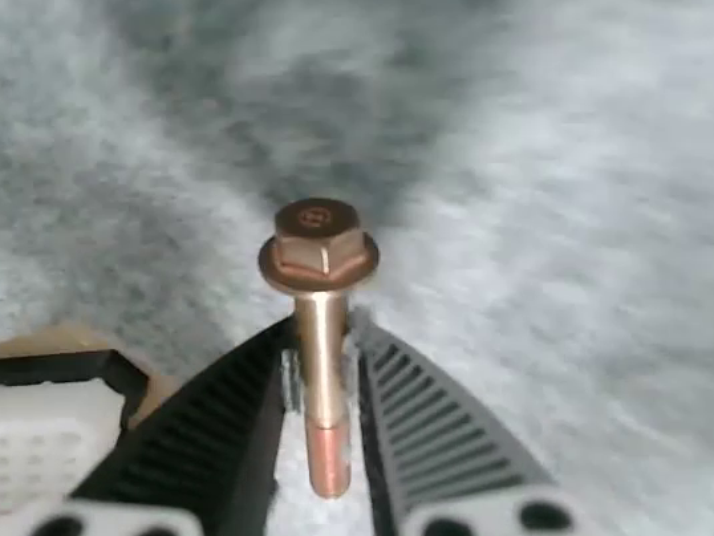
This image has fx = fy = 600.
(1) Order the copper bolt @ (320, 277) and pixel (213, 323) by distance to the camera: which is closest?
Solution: The copper bolt @ (320, 277).
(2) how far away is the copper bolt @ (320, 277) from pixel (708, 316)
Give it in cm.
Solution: 8.9 centimeters.
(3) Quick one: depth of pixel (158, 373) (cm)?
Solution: 16.2 centimeters.
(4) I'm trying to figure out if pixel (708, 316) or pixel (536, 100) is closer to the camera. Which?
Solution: Pixel (536, 100).
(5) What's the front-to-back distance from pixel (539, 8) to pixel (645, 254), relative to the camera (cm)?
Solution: 2.6 centimeters.
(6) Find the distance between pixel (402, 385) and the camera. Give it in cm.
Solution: 10.9 centimeters.
